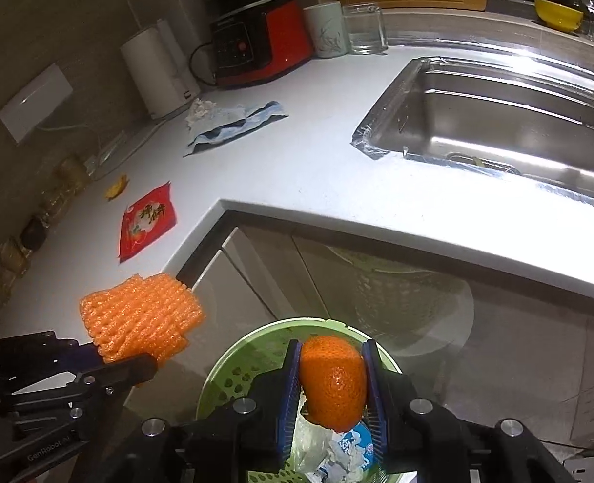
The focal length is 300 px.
<question>How far away from the viewer does pixel <342, 204> sit, in inches?</question>
<answer>10.3 inches</answer>
<question>How far away from the viewer does pixel <426, 339> sit, in inches?</question>
<answer>14.6 inches</answer>
<question>How far away from the viewer does pixel <334, 99> sit, in inches?</question>
<answer>16.7 inches</answer>
<question>How far away from the viewer does pixel <130, 370> sit, in inches?</question>
<answer>5.5 inches</answer>
<question>How far away from the viewer does pixel <322, 383> sit, in inches?</question>
<answer>3.8 inches</answer>
